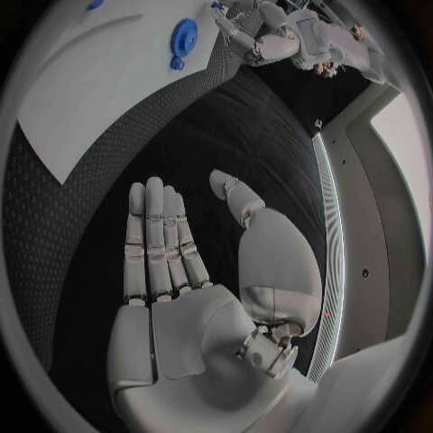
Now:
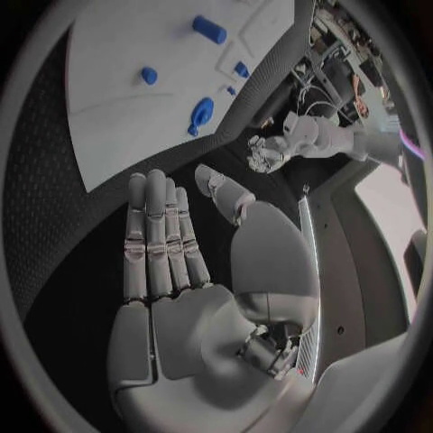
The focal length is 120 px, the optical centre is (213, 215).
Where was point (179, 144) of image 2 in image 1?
[165, 86]
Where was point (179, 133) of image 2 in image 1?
[162, 70]
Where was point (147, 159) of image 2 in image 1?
[128, 113]
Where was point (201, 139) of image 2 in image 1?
[192, 76]
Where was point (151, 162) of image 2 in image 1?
[134, 116]
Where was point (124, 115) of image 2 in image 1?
[77, 66]
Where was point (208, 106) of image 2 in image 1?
[190, 27]
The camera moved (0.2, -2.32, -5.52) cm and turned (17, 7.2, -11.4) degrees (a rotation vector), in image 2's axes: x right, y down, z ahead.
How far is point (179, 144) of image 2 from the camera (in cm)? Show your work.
Same point in image 1: (165, 86)
Lens distortion: too large to triangulate
Estimated depth ≈ 28.3 cm
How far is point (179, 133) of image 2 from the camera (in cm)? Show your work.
Same point in image 1: (162, 70)
Lens distortion: too large to triangulate
Estimated depth ≈ 24.2 cm
